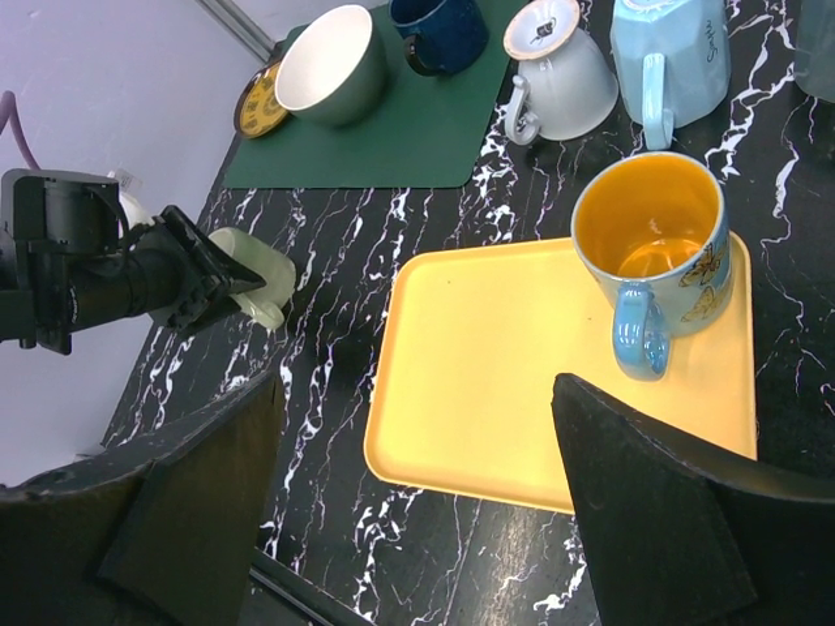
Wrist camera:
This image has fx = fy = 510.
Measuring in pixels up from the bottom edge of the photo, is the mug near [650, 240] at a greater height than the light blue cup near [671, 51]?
No.
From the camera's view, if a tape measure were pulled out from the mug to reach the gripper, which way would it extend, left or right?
Left.
